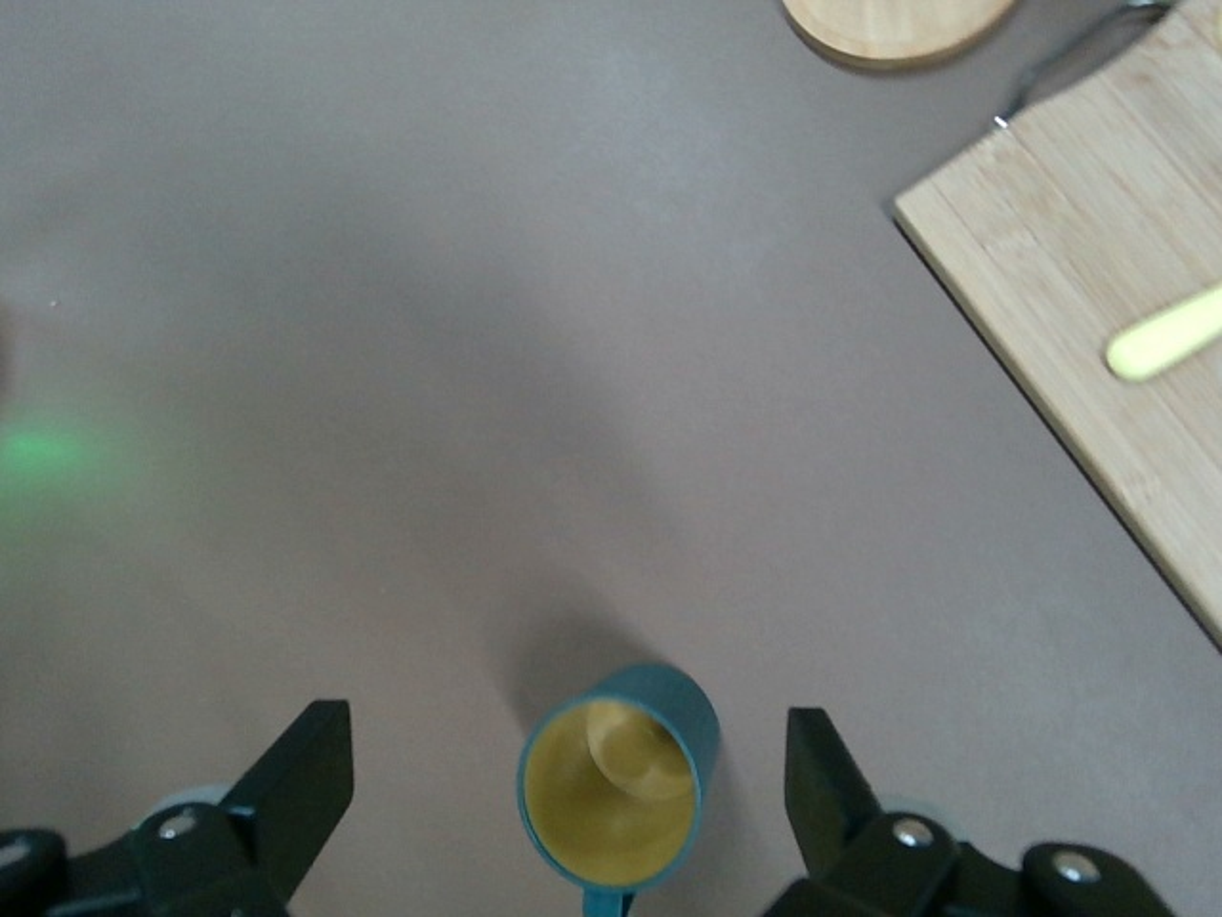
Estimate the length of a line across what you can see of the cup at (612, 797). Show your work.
Actual span: about 10.8 cm
Opposite edges: (539, 850), (716, 722)
Apparent span = sqrt((716 - 539)^2 + (850 - 722)^2) = 218 px
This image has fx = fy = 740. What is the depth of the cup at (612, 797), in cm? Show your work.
Depth = focal length * actual span / apparent span = 740 * 10.8 / 218 = 36.7 cm
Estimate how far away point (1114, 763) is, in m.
0.349
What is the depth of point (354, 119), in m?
0.485
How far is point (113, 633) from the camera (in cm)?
49.8
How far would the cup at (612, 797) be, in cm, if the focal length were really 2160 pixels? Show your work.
Depth = focal length * actual span / apparent span = 2160 * 10.8 / 218 = 107.0 cm
